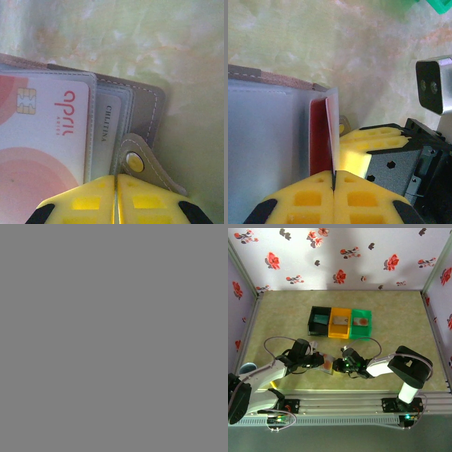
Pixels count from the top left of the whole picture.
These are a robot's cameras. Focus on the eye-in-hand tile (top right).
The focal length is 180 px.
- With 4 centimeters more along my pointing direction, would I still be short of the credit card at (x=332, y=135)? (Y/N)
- N.
